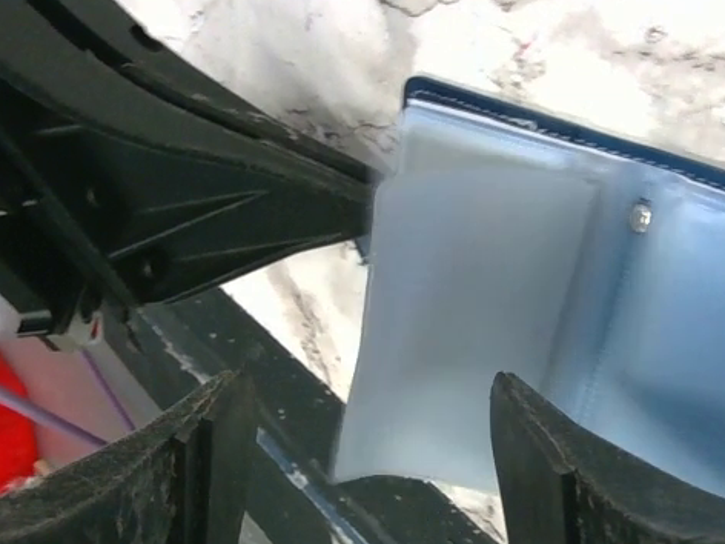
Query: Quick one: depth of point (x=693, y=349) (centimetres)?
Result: roughly 14.0 cm
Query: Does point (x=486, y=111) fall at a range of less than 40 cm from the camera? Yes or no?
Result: yes
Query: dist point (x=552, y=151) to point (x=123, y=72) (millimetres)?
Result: roughly 109 mm
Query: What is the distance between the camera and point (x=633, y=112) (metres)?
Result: roughly 0.144 m
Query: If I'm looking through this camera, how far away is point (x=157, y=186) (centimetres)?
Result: roughly 18.5 cm
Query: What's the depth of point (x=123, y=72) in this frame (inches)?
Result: roughly 6.8 in
